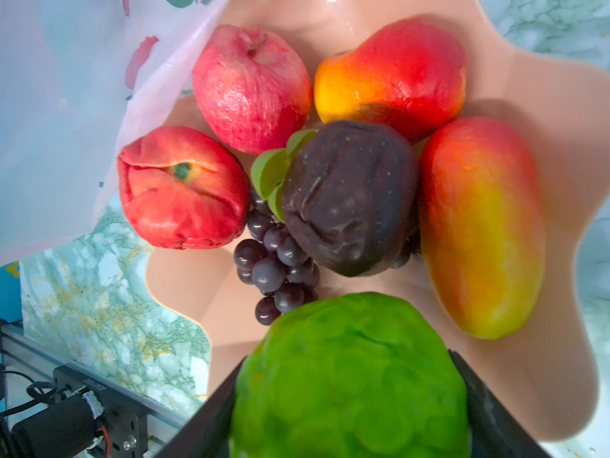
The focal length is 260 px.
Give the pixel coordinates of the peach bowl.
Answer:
(574,158)

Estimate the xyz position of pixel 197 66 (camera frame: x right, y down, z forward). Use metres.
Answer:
(-0.050, -0.073, 0.132)

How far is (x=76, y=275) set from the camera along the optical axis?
0.41 metres

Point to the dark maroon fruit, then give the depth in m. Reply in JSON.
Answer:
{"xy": [350, 199], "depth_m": 0.084}

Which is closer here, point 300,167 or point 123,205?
point 300,167

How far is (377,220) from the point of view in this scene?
8.2cm

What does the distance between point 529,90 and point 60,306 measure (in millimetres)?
577

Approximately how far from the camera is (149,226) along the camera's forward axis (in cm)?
14.1

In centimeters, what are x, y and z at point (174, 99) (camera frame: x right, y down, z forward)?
(-6.7, -6.4, 14.7)

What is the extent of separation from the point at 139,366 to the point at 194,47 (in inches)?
13.61

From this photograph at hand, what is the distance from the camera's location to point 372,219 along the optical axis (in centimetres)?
8.2

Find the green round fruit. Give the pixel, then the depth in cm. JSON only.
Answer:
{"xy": [350, 357], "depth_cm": 6.6}

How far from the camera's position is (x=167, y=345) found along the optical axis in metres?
0.31

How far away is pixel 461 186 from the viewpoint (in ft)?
0.27

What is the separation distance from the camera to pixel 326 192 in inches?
3.48

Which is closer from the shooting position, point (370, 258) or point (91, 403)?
point (370, 258)

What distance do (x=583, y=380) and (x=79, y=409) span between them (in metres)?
0.48

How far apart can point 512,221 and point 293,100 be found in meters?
0.11

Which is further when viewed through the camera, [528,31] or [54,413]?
[54,413]

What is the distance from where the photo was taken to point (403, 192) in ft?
0.28
